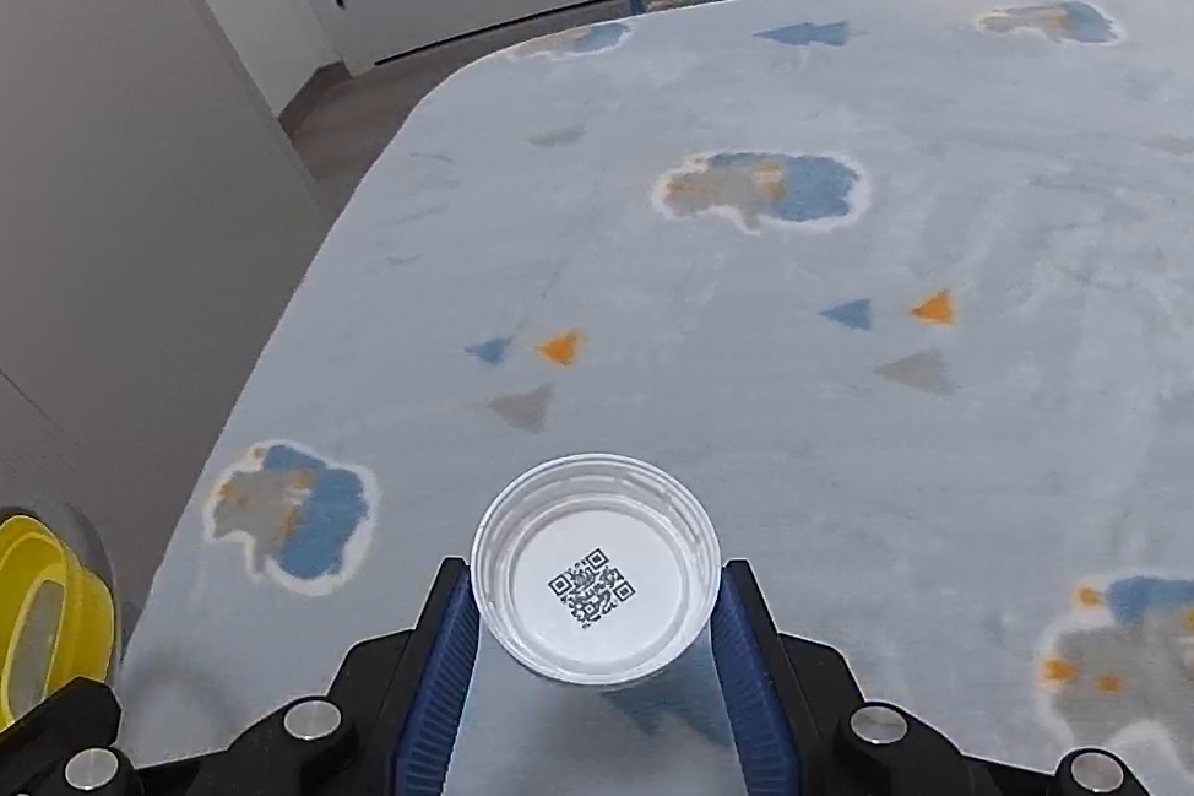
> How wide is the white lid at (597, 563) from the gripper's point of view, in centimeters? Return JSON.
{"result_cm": 4.0}
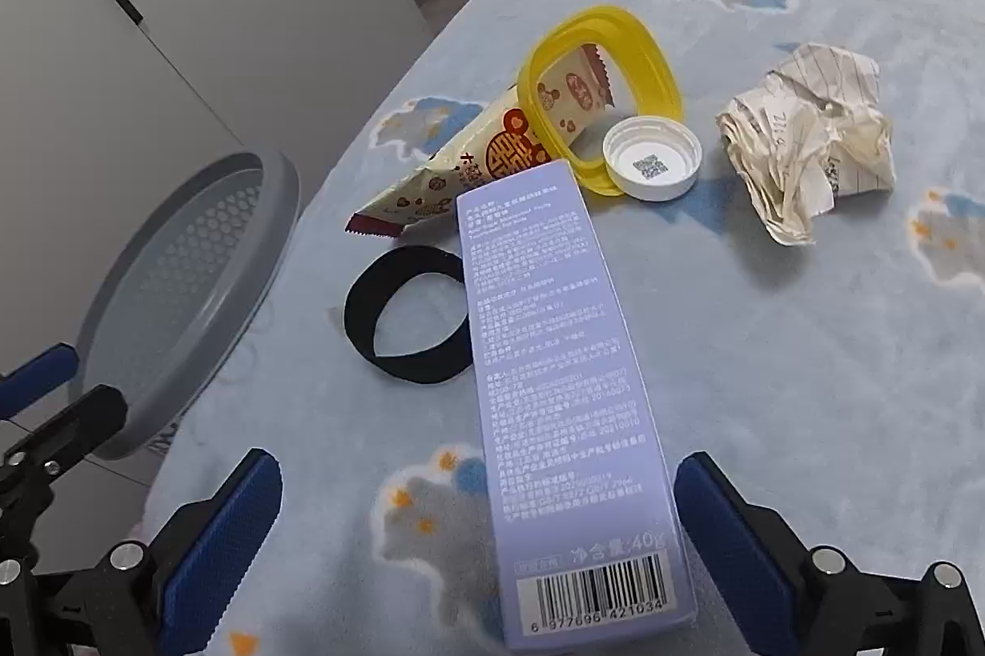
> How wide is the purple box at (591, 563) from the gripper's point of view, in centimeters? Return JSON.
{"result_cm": 4.3}
